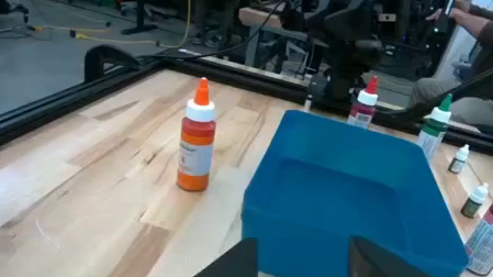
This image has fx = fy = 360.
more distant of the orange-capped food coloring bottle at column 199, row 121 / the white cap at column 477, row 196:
white cap
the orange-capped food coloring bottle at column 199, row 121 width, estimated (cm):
3.2
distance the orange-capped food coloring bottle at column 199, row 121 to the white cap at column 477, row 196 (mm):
370
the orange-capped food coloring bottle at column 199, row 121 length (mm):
120
